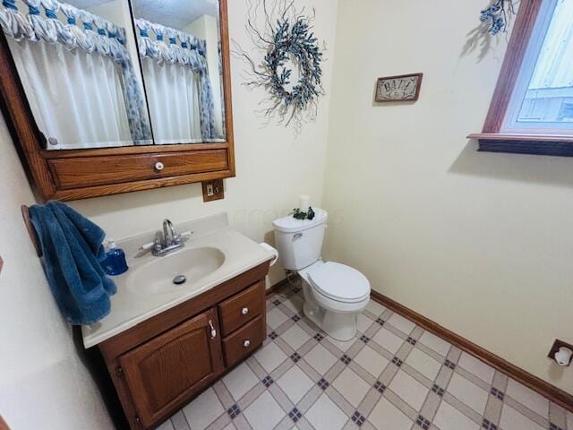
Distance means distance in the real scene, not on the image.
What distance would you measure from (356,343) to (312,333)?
0.29 m

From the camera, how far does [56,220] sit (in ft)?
2.25

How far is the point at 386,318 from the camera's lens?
179 cm

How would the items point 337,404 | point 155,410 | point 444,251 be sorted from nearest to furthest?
point 155,410
point 337,404
point 444,251

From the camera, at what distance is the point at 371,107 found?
1.59 m

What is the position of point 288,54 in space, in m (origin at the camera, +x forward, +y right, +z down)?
(1.41, 0.01, -0.93)

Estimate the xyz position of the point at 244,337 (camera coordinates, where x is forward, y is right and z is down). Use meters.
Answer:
(1.30, -0.22, 0.66)

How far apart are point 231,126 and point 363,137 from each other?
36.5 inches

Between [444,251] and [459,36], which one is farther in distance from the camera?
[444,251]

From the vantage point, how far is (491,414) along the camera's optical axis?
3.99 feet

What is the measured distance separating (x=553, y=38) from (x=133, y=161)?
5.96 ft

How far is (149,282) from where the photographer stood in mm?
1107

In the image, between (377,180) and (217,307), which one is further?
(377,180)

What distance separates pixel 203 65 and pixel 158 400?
147cm

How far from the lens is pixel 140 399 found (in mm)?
960

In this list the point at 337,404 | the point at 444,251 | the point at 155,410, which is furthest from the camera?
the point at 444,251

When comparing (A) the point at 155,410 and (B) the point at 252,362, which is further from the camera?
(B) the point at 252,362

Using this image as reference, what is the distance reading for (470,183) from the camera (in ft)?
4.29

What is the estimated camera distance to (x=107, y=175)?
0.92 meters

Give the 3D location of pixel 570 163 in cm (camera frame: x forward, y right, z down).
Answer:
(104, 121, -22)

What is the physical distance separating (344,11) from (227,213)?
1496 mm

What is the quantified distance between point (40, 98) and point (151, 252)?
2.28ft

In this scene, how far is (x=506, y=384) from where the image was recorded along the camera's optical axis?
135 cm
